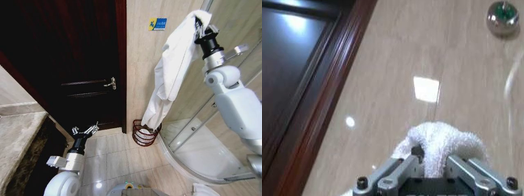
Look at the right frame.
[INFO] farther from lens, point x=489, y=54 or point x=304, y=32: Point x=304, y=32
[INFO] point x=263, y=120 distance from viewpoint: 28.1 inches
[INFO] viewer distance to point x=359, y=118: 21.7 inches
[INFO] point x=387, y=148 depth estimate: 19.9 inches
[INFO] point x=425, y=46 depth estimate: 24.3 inches
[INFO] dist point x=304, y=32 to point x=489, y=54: 26.7 inches
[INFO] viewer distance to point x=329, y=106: 22.2 inches
